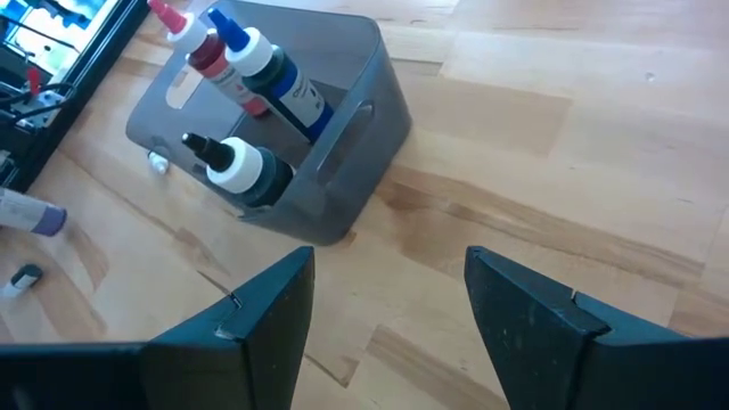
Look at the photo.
Could a small leftward step, from the camera's view, help line the gripper up with the white cap at pixel (236, 180)? Answer in JSON.
Answer: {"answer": "yes"}
Suppose the image is cut in two down the middle and only the left piece is saved. Is the red-tipped bottle at pixel (196, 40) in the saved piece? Answer in JSON.
Answer: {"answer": "yes"}
If you push the red-tipped bottle at pixel (196, 40) toward the centre of the photo, on which side of it are you, right or left? Answer in JSON.
Answer: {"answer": "left"}
After rotating the image 180 degrees, would the red-tipped bottle at pixel (196, 40) be shown lower than the white cap at pixel (236, 180)? Answer in JSON.
Answer: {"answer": "yes"}
